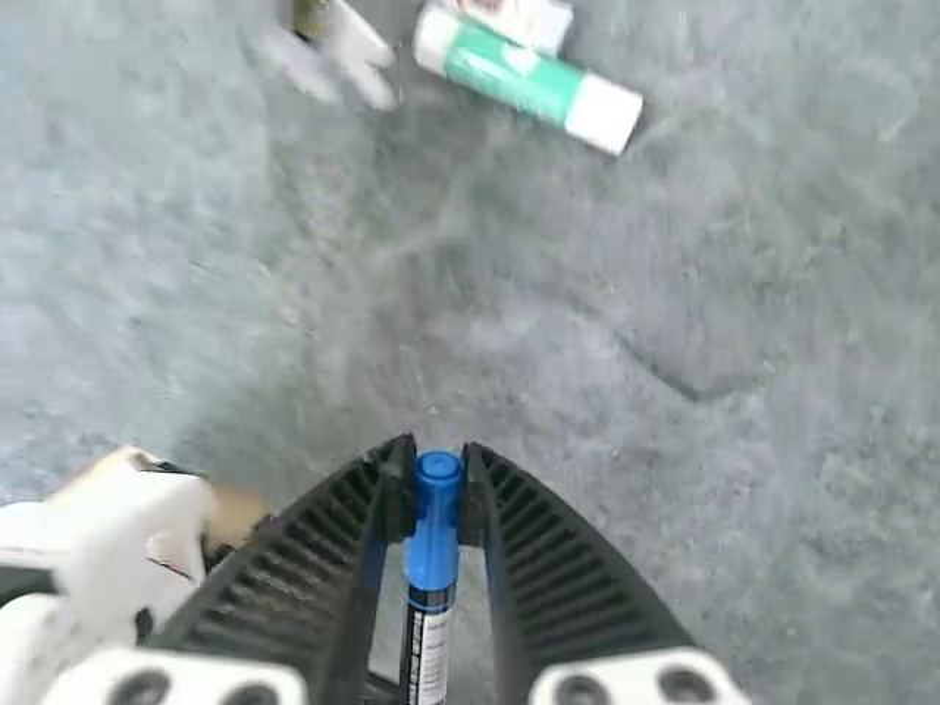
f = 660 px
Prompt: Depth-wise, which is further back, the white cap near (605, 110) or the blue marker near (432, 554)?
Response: The white cap

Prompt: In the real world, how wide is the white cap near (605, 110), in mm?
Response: 23 mm

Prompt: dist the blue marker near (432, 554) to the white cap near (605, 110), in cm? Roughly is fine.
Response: 17 cm

